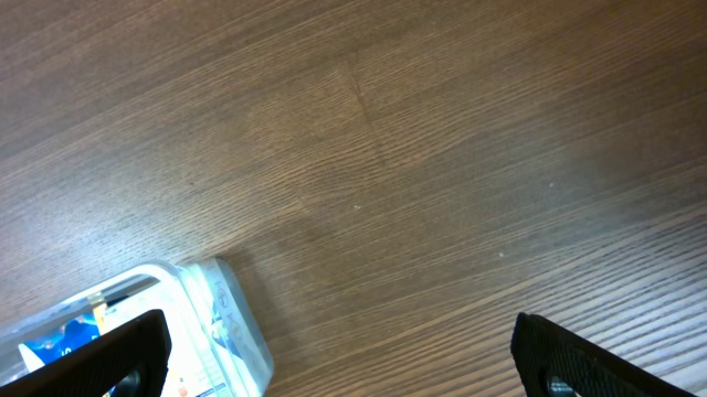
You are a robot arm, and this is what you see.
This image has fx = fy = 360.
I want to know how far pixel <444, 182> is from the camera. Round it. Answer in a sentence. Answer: The z-distance from the camera to pixel <444, 182> is 29 centimeters.
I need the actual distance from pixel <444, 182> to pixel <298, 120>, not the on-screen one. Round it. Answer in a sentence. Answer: The distance of pixel <444, 182> from pixel <298, 120> is about 13 centimeters.
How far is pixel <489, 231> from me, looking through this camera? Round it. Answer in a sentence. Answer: From where the picture was taken, pixel <489, 231> is about 29 centimeters away.
